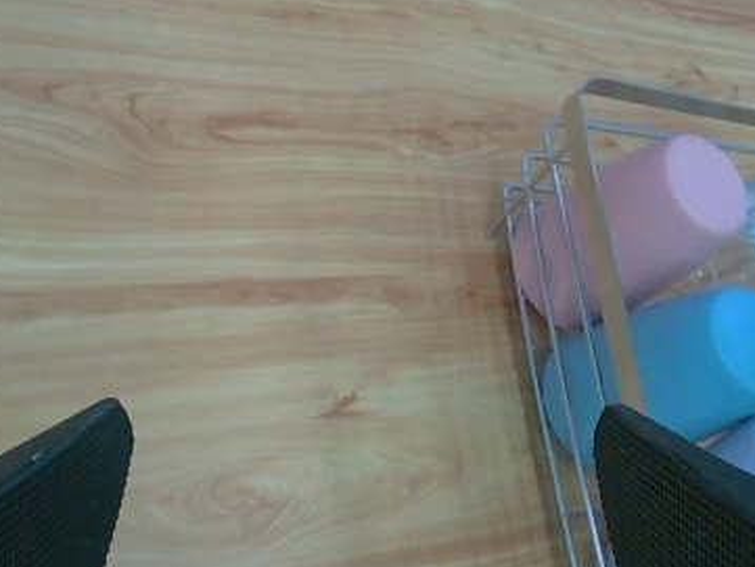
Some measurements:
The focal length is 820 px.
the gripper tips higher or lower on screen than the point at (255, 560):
higher
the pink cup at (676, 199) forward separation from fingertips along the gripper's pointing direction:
20 centimetres
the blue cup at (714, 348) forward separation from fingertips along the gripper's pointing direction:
14 centimetres
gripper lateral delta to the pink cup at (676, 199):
right: 14 centimetres
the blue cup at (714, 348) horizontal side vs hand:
right
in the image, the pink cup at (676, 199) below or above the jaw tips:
above
